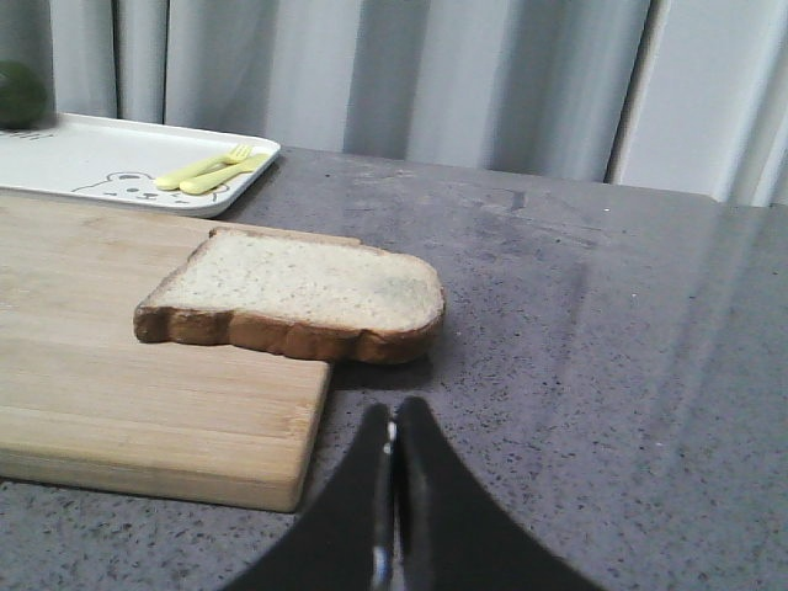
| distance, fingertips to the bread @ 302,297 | 188 mm. |
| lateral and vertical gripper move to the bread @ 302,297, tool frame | Left: 47 mm, down: 40 mm. |
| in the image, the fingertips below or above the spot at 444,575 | Above. |
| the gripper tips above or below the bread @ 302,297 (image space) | Below. |
